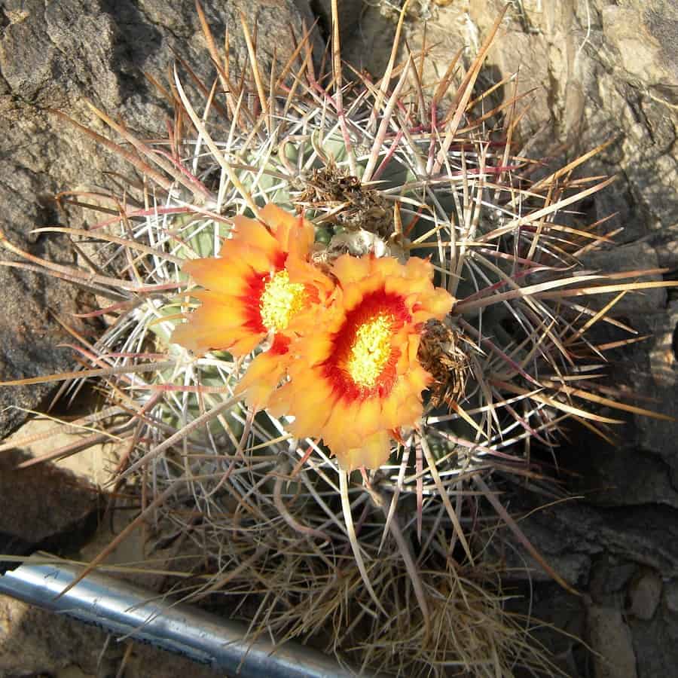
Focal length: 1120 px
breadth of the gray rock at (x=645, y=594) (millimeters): 14
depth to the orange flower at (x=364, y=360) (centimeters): 31.8
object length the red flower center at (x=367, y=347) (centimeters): 3.3
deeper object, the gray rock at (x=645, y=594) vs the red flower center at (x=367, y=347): gray rock
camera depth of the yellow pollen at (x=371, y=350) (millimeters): 318
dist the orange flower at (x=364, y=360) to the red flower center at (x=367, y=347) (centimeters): 0.4
